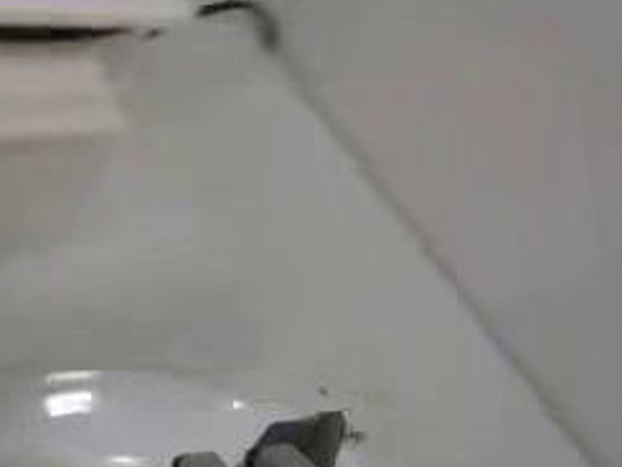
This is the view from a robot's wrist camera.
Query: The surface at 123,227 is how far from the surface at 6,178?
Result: roughly 6 cm
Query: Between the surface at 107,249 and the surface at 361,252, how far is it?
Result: roughly 14 cm
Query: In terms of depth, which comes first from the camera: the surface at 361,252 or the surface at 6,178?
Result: the surface at 6,178
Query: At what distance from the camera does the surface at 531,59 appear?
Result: roughly 54 cm
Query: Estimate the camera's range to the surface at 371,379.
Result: roughly 44 cm
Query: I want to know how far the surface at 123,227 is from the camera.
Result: roughly 43 cm
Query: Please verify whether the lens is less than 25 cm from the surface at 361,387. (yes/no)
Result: no
